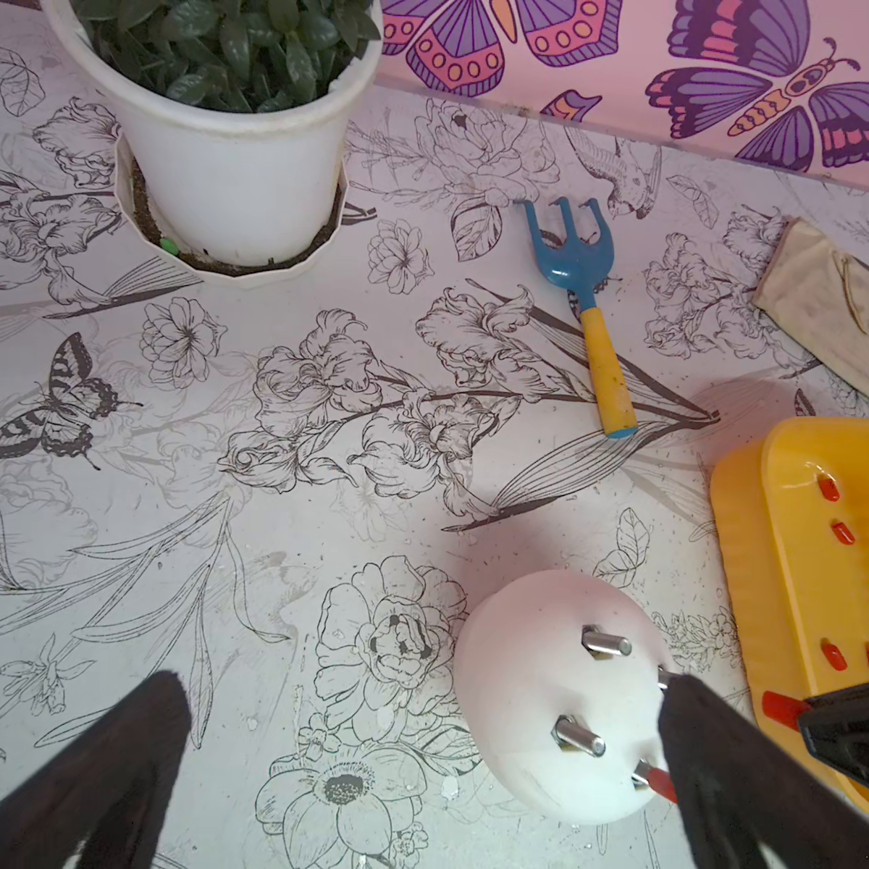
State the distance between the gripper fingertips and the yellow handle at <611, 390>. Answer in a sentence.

Distance from the claw tips to the yellow handle at <611, 390> is estimated at 336 millimetres.

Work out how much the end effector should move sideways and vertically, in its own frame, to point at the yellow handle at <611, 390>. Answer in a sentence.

It's 147 millimetres to the right and 63 millimetres down in the gripper's frame.

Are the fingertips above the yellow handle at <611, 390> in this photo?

No.

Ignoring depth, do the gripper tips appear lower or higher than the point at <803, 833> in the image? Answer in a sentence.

In the image, the gripper tips appear higher than the point at <803, 833>.

